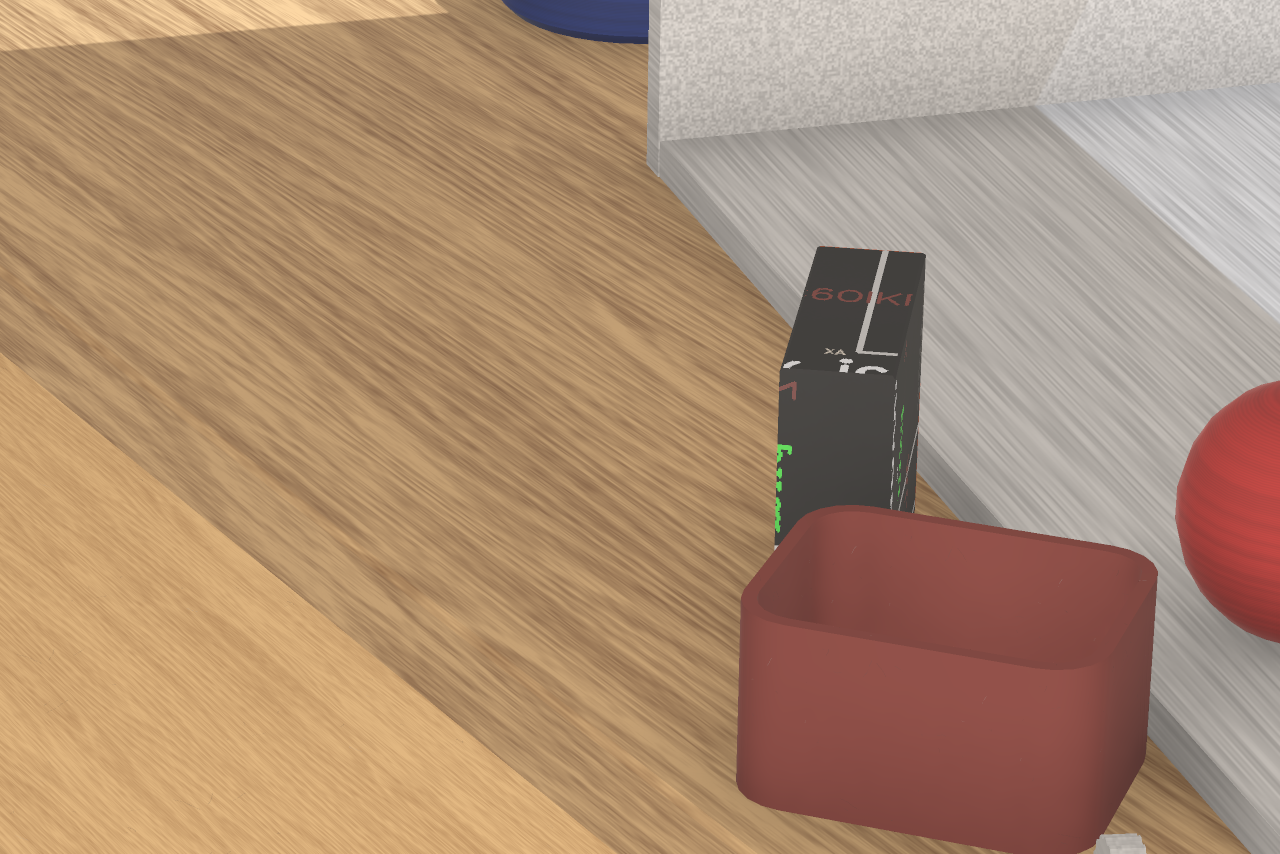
Prompt: In this image, is the tray located at <943, 704> over 230 centimetres away from the camera?
(A) No
(B) Yes
Response: (A)

Prompt: Is the box located at <851, 386> further back in the scene than point <116, 182>?
(A) Yes
(B) No
Response: (B)

Prompt: Is it point <743, 791> or point <866, 9> that's closer to the camera?
(A) point <743, 791>
(B) point <866, 9>
Response: (A)

Prompt: Estimate the camera's range to point <1255, 94>.
(A) 321 centimetres
(B) 154 centimetres
Response: (B)

